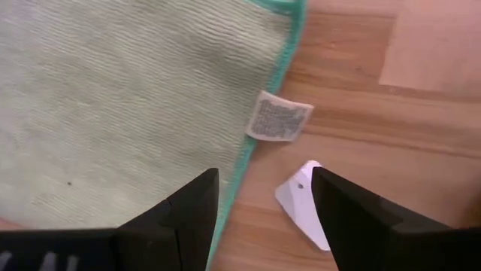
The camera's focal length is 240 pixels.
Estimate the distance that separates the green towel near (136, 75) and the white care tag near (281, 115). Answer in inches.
3.5in.

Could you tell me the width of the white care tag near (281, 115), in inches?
1.1in.

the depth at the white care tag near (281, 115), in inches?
5.4in.

